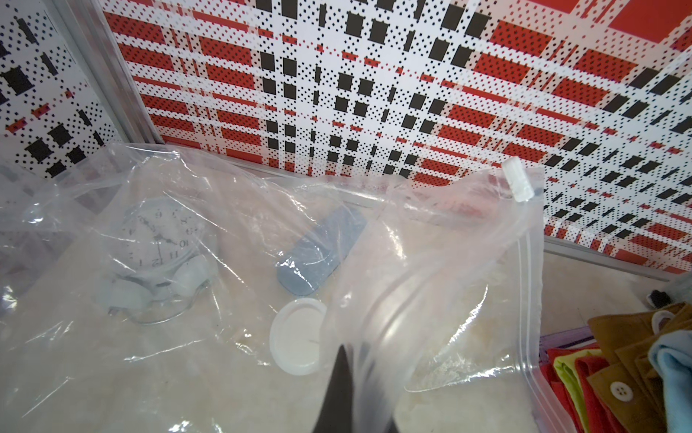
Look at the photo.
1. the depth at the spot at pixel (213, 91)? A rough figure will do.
About 0.40 meters.
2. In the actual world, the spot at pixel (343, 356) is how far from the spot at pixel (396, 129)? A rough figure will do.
About 0.38 meters.
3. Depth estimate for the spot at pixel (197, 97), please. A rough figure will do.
About 0.41 meters.
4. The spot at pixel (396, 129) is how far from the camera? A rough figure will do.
About 0.41 meters.
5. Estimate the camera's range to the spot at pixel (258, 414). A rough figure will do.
About 0.26 meters.
